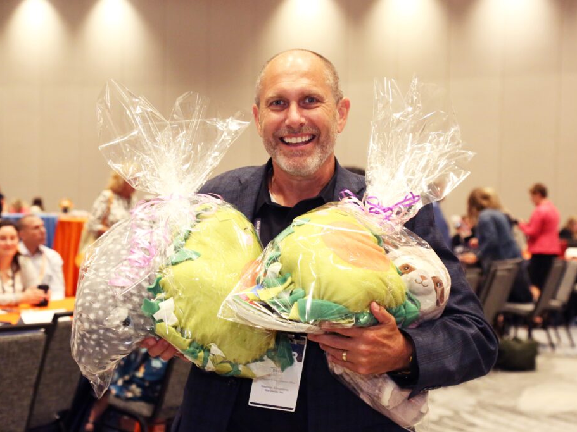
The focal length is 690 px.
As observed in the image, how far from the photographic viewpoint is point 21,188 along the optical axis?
46.7 ft

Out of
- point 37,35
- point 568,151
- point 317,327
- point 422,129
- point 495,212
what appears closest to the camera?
point 317,327

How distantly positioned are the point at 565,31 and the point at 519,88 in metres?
1.25

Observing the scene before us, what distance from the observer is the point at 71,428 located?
10.5 feet

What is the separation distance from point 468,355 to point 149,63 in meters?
13.0

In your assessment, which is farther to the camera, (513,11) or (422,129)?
(513,11)

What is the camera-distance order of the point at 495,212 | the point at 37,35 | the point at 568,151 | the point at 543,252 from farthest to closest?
1. the point at 37,35
2. the point at 568,151
3. the point at 543,252
4. the point at 495,212

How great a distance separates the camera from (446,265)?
1.45 meters

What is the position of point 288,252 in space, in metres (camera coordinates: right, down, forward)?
(0.00, 0.06, 1.19)

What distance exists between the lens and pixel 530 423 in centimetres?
454

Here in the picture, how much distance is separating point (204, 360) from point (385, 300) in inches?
13.5

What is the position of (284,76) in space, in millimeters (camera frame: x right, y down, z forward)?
(-10, -306, 1520)

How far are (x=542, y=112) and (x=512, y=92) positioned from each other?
2.04 ft

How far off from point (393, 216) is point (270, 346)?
0.35 metres

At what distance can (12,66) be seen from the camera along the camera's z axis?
14.2 metres

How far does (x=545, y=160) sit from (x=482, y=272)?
20.0 ft

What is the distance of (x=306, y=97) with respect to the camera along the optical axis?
1.51m

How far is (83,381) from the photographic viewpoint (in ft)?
10.9

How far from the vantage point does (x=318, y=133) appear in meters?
1.50

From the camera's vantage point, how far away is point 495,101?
39.7 feet

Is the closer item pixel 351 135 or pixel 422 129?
pixel 422 129

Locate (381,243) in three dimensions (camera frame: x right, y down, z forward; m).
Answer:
(0.17, 0.05, 1.27)

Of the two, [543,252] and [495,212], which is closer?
[495,212]
